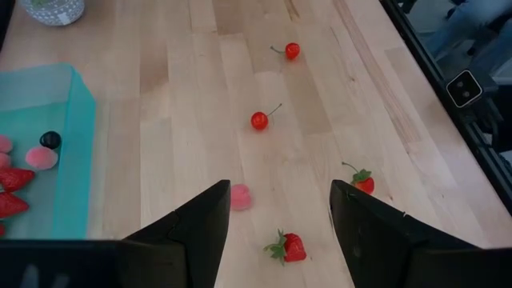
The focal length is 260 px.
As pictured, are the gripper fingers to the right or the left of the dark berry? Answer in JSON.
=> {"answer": "right"}
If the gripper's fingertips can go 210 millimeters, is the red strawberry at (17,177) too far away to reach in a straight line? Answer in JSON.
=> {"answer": true}
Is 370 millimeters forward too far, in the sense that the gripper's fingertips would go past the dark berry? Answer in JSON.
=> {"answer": true}
